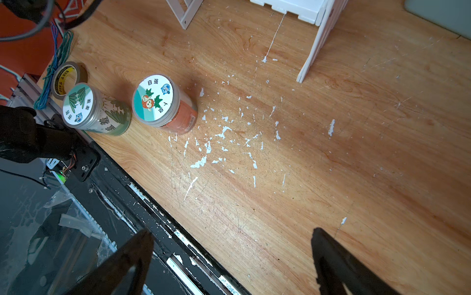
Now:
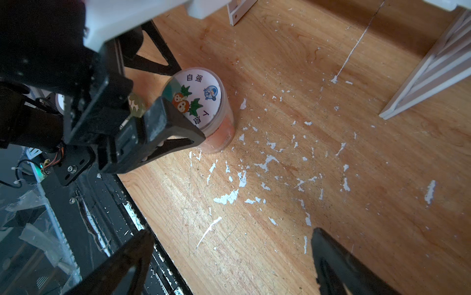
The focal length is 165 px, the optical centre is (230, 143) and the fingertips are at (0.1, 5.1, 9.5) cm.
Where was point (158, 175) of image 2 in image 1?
[149, 158]
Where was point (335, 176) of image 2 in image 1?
[270, 131]
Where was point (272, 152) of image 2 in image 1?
[226, 123]
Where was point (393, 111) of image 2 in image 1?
[304, 75]
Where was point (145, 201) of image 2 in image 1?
[143, 178]
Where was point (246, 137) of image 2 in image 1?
[207, 116]
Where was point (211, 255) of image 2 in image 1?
[194, 203]
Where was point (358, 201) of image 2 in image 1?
[286, 145]
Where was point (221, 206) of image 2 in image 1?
[196, 169]
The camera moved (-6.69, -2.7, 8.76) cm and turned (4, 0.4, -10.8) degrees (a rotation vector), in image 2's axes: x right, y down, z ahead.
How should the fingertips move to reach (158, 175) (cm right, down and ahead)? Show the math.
Match in image 1: (149, 158)
Lens distortion: small
Corrected for the turn = (149, 158) rotated by (-4, -0.4, 10.8) degrees = (145, 154)
Parallax in y = 154 − 175 = -21 px
Pixels from centre = 154 − 143 = 11 px
Depth = (focal length × move down − pixels from centre × move ahead) ÷ parallax = (165 × (-2.7) − 11 × 8.76) ÷ (-21) = (-445.5 − 96.36) ÷ (-21) = -541.86 ÷ (-21) = 25.8 cm
Right of the camera ≈ -11.3 cm
Down from the camera ≈ 4.6 cm
From the fingertips = (right, down, depth) − fingertips = (-11.3, 4.6, 25.8) − (0.1, 5.1, 9.5) = (-11.4, -0.5, 16.3) cm
Would the fingertips close on that exact spot? no
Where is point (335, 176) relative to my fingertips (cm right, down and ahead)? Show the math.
Match in image 1: (270, 131)
Lens distortion: small
Corrected for the turn = (270, 131) rotated by (-4, -0.4, 10.8) degrees = (269, 150)
Parallax in x = 269 − 335 = -66 px
Pixels from centre = 269 − 230 = 39 px
Depth = (focal length × move right − pixels from centre × move ahead) ÷ parallax = (165 × (-6.69) − 39 × 8.76) ÷ (-66) = (-1103.85 − 341.64) ÷ (-66) = -1445.49 ÷ (-66) = 21.9 cm
Right of the camera ≈ 14.0 cm
Down from the camera ≈ 4.0 cm
From the fingertips = (right, down, depth) − fingertips = (14.0, 4.0, 21.9) − (0.1, 5.1, 9.5) = (13.9, -1.1, 12.4) cm
Would the fingertips close on that exact spot? no
